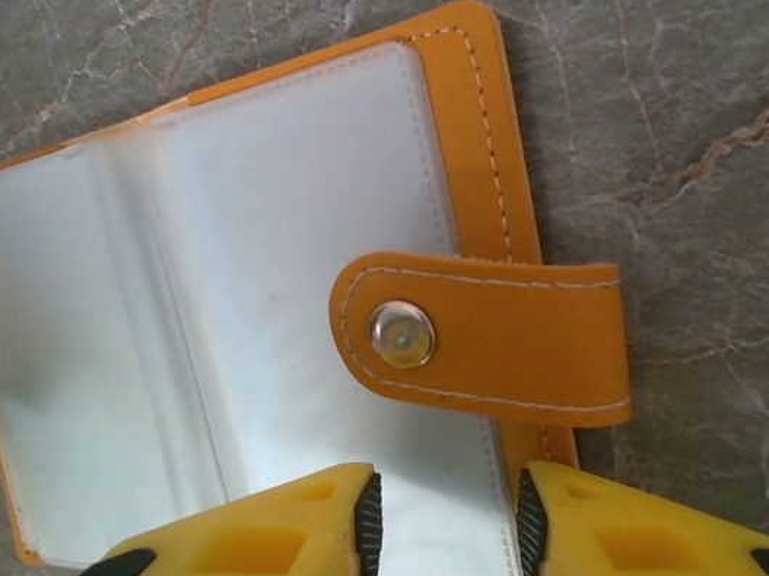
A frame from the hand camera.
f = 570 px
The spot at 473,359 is 17 mm above the work surface.
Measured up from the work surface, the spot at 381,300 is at 19 mm.
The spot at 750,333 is 0 mm above the work surface.
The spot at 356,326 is 19 mm above the work surface.
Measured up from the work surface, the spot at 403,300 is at 19 mm.
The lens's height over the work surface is 86 mm.
